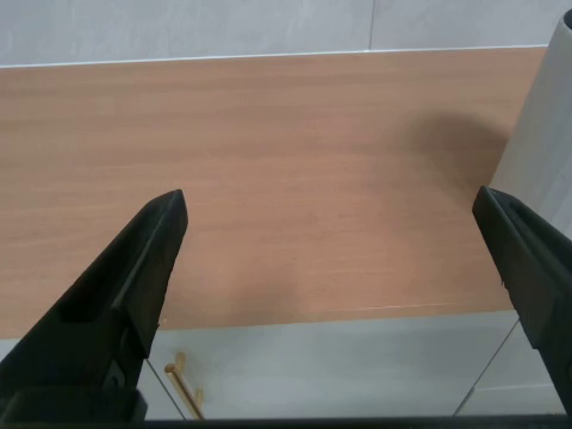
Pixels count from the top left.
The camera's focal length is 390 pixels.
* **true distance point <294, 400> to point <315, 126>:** 37.5 centimeters
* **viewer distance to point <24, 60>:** 73.6 centimeters
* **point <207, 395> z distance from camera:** 48.1 centimeters
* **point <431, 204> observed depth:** 41.6 centimeters
